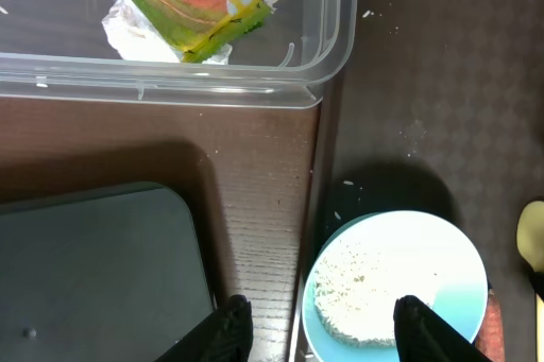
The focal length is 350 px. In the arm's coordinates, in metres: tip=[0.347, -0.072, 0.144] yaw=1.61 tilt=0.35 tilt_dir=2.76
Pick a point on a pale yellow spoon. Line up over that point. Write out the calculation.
Pale yellow spoon: pixel (542, 233)
Where the gripper would land: (287, 211)
Offset right in the picture ≈ 0.199 m
Offset up in the picture ≈ -0.020 m
Picture right, in the arm's axes = (cos(yaw), sin(yaw)) = (cos(1.61), sin(1.61)) = (-0.039, 0.999)
Picture up, in the arm's axes = (-sin(yaw), cos(yaw)) = (-0.999, -0.039)
Move = offset right × picture right + offset up × picture up = 0.199 × (-0.039, 0.999) + (-0.020) × (-0.999, -0.039) = (0.012, 0.200) m
New position = tip + move = (0.347, -0.072) + (0.012, 0.200) = (0.359, 0.128) m
Length of the move = √(0.012² + 0.200²) = 0.200 m
Lined up before moving (within 0.02 m)? 0.200 ≥ 0.02, so no
